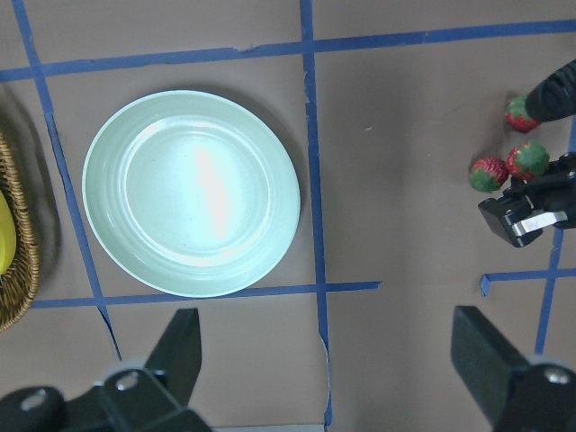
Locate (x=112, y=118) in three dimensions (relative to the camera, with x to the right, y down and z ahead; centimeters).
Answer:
(-15.3, -8.1, 35.4)

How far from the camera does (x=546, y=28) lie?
0.349 m

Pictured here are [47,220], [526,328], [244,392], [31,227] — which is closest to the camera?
[31,227]

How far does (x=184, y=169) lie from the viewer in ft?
1.281

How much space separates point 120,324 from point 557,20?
510 mm

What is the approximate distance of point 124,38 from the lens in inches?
14.01

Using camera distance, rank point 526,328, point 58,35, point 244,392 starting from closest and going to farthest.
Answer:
point 58,35 < point 526,328 < point 244,392

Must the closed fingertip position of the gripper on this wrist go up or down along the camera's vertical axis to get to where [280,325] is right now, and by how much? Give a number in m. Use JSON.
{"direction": "down", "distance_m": 0.082}

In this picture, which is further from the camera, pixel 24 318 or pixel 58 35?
pixel 24 318

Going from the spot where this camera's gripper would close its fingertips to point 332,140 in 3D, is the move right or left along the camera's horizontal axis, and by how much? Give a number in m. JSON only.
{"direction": "right", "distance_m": 0.023}

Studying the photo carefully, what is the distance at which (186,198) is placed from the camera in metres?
0.400

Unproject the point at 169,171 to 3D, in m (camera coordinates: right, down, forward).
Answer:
(-0.116, -0.040, 0.391)

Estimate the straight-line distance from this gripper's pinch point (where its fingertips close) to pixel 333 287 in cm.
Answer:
28.6

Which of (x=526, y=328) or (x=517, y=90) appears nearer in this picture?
(x=517, y=90)

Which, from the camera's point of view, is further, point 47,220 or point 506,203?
point 47,220

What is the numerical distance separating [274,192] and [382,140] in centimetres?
11.0

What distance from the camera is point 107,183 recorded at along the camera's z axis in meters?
0.388

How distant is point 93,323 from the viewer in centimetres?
46.2

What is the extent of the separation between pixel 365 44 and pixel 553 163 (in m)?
0.184

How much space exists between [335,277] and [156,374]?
338 mm

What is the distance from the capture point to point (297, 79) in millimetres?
366

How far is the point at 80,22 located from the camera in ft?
1.156

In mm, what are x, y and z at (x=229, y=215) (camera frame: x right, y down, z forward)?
(-63, 1, 406)

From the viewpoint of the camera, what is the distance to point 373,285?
0.440 metres

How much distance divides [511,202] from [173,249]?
30.6 centimetres

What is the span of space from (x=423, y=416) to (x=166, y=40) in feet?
1.616

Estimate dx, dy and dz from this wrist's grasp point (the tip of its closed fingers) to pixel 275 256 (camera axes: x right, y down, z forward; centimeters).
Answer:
(-3.0, 0.2, 24.6)
